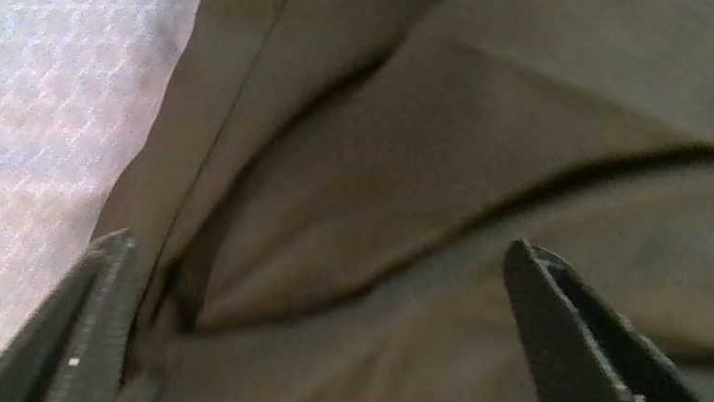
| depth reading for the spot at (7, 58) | 16.0 cm |
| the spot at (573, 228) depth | 16.3 cm |
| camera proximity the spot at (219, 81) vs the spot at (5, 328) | the spot at (219, 81) |
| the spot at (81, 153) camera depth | 17.0 cm |
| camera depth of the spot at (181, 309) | 16.5 cm |
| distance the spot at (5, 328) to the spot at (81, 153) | 6.6 cm |
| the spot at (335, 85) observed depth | 15.2 cm |
